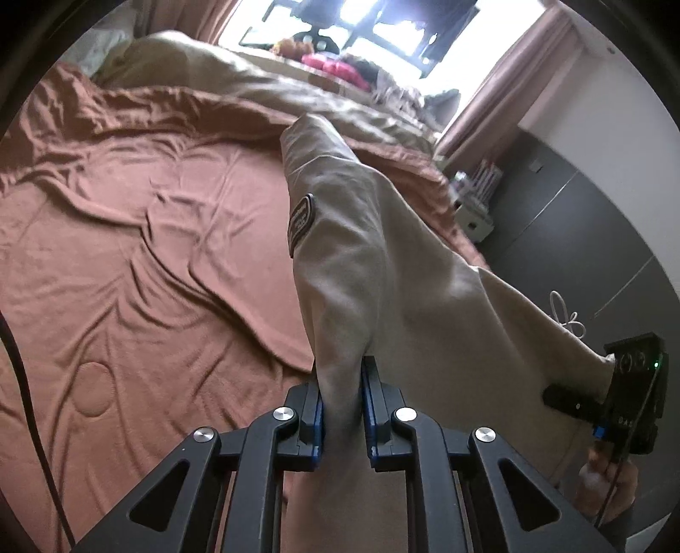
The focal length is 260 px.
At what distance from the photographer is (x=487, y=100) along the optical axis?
1.053 metres

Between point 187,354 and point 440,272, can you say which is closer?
point 440,272

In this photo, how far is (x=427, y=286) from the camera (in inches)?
5.53

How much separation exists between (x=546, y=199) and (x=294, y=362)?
5.552 ft

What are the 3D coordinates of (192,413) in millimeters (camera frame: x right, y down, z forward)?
(-125, 99, 179)

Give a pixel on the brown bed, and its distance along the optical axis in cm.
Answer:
(128, 255), 23.2 cm

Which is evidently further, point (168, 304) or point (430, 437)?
point (168, 304)

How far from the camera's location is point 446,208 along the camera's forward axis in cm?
74.3

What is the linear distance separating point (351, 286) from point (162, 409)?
0.192 m

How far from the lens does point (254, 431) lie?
0.067 meters

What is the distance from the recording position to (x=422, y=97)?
4.451ft

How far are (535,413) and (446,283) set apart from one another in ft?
0.359

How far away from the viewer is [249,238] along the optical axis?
343 mm

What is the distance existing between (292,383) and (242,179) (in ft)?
1.215

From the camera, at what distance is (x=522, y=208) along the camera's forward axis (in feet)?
4.244

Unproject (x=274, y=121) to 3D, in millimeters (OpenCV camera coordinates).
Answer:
(-162, -426, 526)

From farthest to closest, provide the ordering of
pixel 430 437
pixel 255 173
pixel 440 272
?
pixel 255 173 → pixel 440 272 → pixel 430 437

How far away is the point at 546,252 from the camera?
114.6cm
